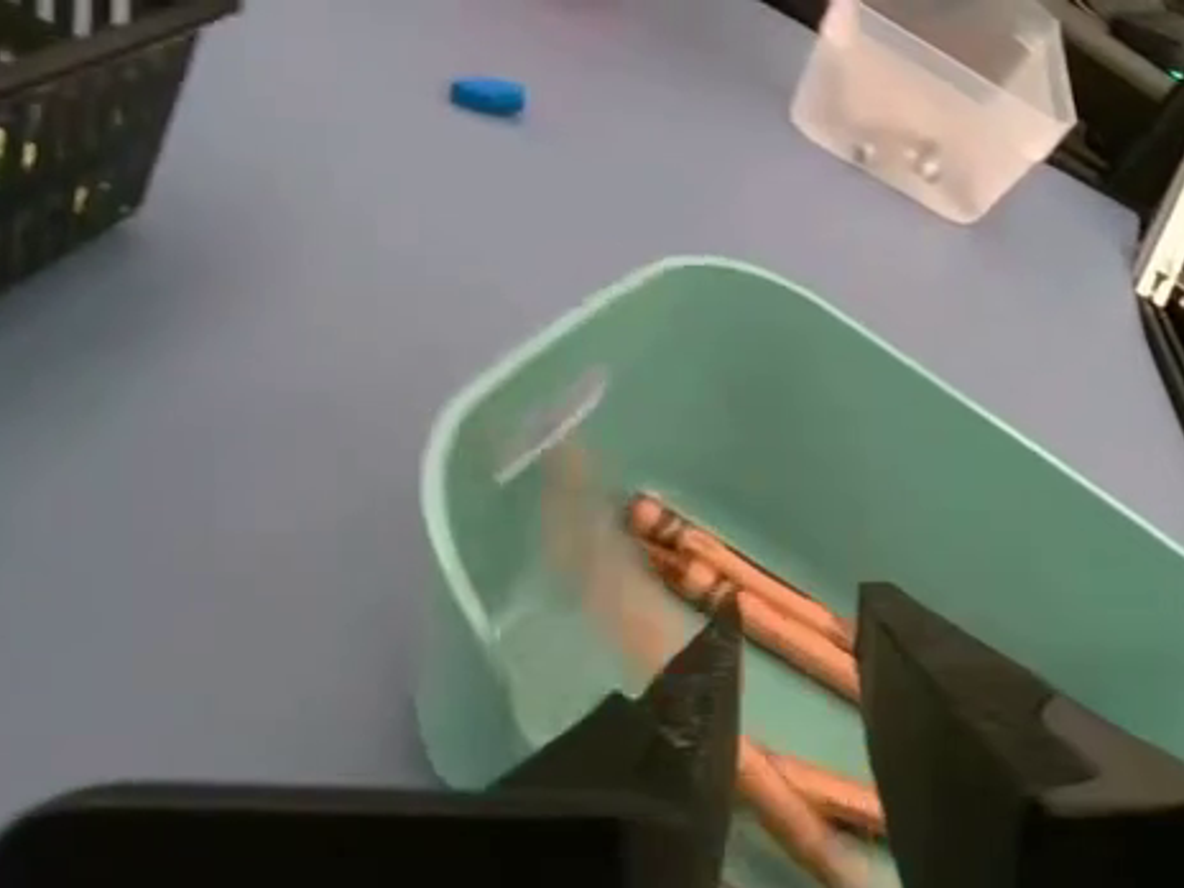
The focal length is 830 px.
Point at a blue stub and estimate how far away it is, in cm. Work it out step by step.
Location: (486, 93)
Endpoints: (450, 96), (524, 96)
Span in pixels = 524 - 450 = 74 px
Real span: about 2.4 cm
Depth = focal length * real span / span in pixels = 830 * 2.4 / 74 = 26.9 cm
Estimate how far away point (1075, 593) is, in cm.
16.9
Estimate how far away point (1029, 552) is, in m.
0.170
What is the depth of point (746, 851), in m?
0.146
